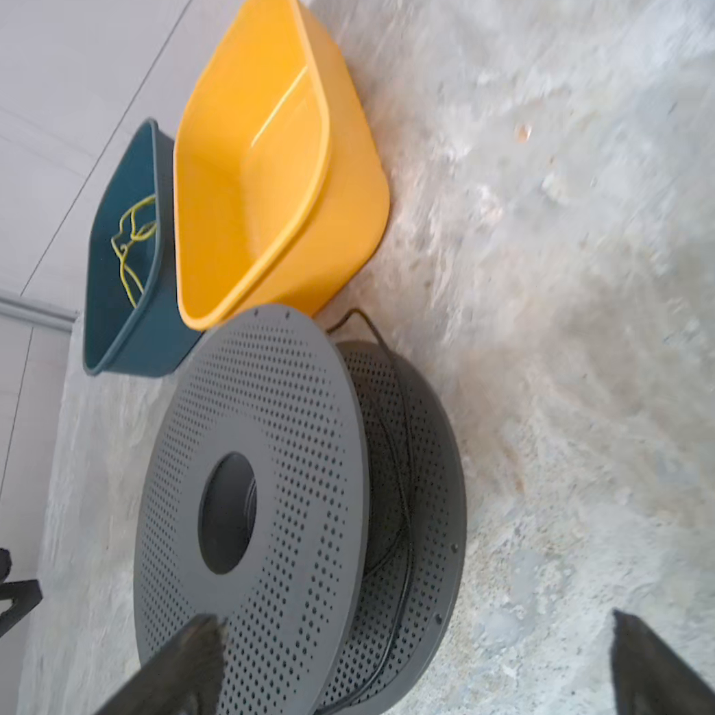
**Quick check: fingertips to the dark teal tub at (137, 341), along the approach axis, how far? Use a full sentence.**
The approach-axis offset between the TCP and the dark teal tub at (137, 341) is 31.6 cm.

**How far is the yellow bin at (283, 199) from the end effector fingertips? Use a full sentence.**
The gap between the jaw tips and the yellow bin at (283, 199) is about 35.3 cm.

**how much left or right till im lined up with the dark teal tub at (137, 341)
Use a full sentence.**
The off-center distance of the dark teal tub at (137, 341) from the gripper centerline is 23.6 cm to the left.

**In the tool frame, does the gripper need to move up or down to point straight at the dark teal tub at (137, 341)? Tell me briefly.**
It's down.

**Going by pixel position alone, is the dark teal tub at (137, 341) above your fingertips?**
Yes.

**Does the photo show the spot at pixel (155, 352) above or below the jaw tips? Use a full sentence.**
In the photo, the spot at pixel (155, 352) is above the jaw tips.

